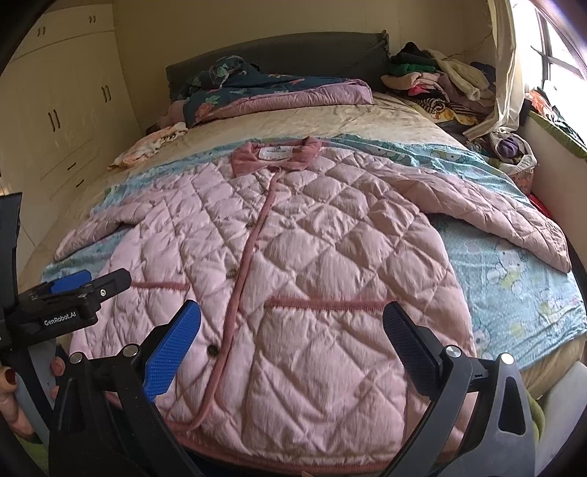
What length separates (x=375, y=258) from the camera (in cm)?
25.6

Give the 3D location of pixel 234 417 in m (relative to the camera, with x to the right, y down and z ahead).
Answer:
(-0.054, 0.166, 0.159)

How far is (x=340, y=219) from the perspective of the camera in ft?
1.061

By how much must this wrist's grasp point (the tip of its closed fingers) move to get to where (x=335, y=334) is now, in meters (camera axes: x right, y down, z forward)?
(0.041, 0.053, 0.072)

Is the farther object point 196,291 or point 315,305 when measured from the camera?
point 196,291

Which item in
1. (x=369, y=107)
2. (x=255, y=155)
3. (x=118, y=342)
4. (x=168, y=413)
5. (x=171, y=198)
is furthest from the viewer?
(x=369, y=107)

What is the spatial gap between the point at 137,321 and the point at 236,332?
0.462ft

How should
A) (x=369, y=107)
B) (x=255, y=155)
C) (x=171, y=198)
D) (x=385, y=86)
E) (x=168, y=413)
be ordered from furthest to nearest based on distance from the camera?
(x=385, y=86) > (x=369, y=107) > (x=255, y=155) > (x=171, y=198) > (x=168, y=413)

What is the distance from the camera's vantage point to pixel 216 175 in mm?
513

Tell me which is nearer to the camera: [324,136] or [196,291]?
[196,291]

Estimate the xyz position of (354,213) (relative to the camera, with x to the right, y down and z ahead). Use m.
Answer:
(0.096, -0.042, 0.335)

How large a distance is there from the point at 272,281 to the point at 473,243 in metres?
0.318

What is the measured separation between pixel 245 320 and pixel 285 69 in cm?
206.9

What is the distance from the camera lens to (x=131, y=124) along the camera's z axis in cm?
201.9

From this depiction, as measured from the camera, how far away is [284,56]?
1488mm

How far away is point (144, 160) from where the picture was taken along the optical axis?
3.020ft

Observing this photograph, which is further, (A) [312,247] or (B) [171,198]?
(B) [171,198]

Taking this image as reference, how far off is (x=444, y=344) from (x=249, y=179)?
0.454 m

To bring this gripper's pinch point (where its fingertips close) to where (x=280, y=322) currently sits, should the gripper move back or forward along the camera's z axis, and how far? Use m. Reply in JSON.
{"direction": "forward", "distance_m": 0.088}

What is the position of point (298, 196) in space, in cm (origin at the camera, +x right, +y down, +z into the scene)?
(1.1, -7.9, 39.7)

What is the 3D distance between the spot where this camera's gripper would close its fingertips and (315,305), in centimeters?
10.5

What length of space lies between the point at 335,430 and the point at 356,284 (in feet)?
0.505

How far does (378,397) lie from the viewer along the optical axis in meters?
0.150

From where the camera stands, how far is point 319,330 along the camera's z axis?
8.08 inches

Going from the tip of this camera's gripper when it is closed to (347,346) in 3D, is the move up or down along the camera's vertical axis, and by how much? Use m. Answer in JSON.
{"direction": "down", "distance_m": 0.062}

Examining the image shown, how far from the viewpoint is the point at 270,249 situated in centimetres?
29.6

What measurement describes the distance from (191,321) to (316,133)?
77.9 cm
